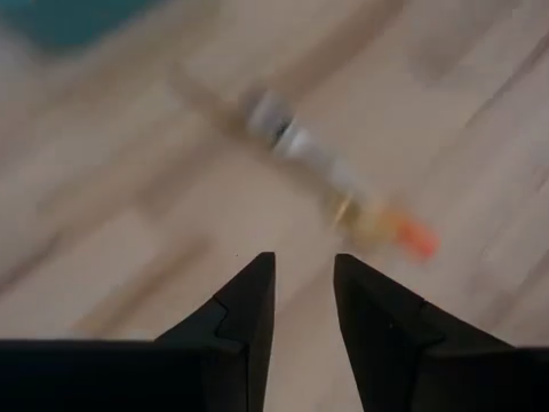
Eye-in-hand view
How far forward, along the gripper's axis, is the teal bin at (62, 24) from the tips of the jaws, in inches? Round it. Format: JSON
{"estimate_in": 7}
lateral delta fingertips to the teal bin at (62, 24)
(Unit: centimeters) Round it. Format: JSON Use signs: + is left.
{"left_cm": 15}
